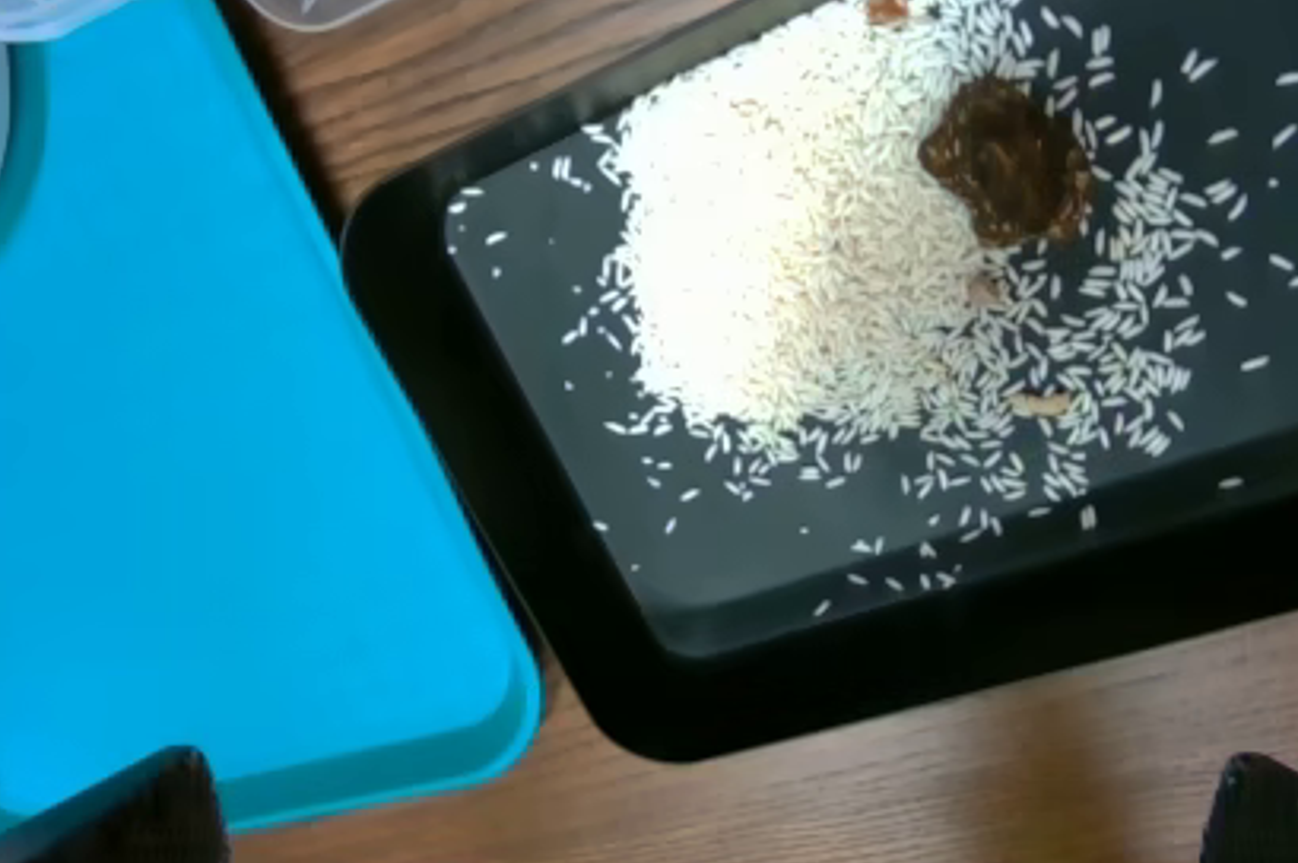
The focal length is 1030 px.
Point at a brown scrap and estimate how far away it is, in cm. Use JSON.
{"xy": [1004, 153], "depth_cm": 23.7}
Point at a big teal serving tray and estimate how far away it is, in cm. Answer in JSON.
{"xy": [93, 461], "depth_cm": 35.1}
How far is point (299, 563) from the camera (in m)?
0.353
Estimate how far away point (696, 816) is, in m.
0.367
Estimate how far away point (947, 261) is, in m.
0.271
